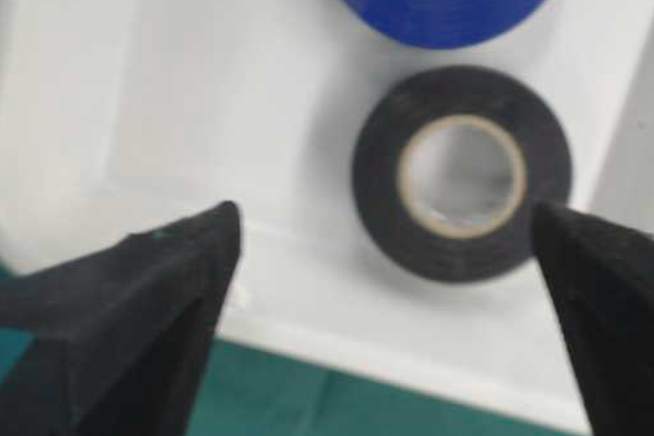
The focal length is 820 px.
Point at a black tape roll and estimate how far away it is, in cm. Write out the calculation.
Pixel: (488, 99)
Endpoints: (401, 263), (516, 81)
Apparent size = sqrt((516 - 401)^2 + (263 - 81)^2) = 215 px
Physical size: about 6.1 cm
Distance = focal length * physical size / apparent size = 820 * 6.1 / 215 = 23.3 cm
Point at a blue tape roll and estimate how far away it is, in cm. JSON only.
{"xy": [419, 10], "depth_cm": 23.5}
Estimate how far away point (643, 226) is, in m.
0.27
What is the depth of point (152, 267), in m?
0.12
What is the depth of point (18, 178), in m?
0.24
